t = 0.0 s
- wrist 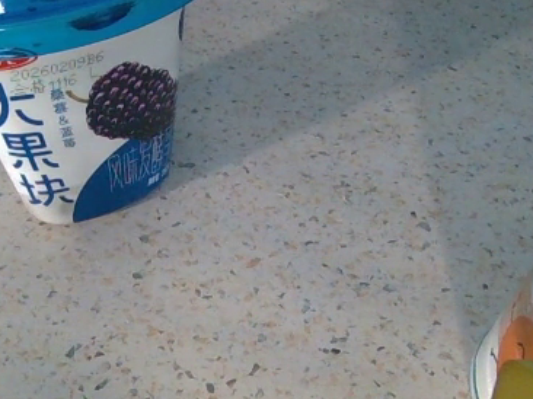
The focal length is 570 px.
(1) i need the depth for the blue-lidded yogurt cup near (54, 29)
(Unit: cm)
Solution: Seen from the camera, the blue-lidded yogurt cup near (54, 29) lies at a depth of 15.2 centimetres.
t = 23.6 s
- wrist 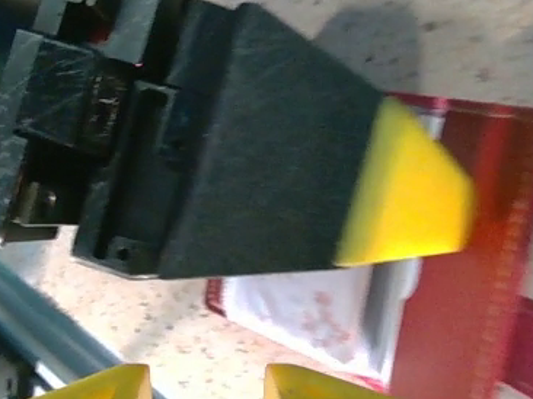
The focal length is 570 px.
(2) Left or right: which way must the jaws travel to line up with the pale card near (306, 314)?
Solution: To line up with the pale card near (306, 314), the gripper must shift right.
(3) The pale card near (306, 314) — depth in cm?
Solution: The camera depth at the pale card near (306, 314) is 20.9 centimetres.
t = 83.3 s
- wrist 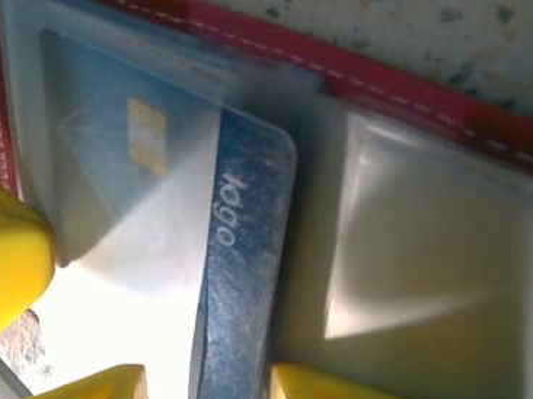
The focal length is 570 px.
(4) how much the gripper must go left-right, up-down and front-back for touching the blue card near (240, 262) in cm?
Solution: For the jaws to reach the blue card near (240, 262), they need to travel 0.5 centimetres right, 2.4 centimetres up and 0.2 centimetres forward.
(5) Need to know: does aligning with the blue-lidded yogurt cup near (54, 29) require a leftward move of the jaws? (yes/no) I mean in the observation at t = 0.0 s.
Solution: Yes
